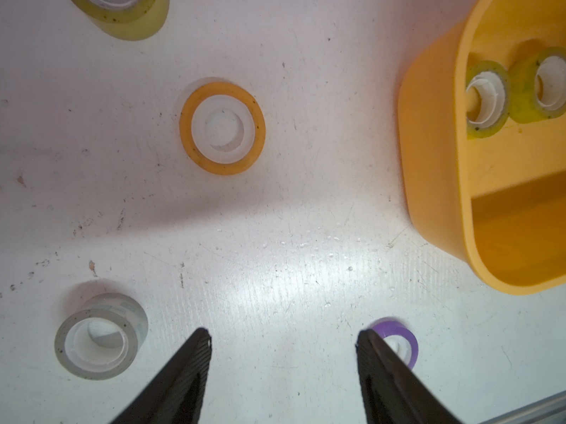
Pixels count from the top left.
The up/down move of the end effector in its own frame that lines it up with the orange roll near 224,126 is 6.3cm up.
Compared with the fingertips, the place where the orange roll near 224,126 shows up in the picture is higher.
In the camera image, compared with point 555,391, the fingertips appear higher.
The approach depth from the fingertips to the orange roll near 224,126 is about 10.2cm.
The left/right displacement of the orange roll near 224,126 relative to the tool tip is 3.8cm to the left.
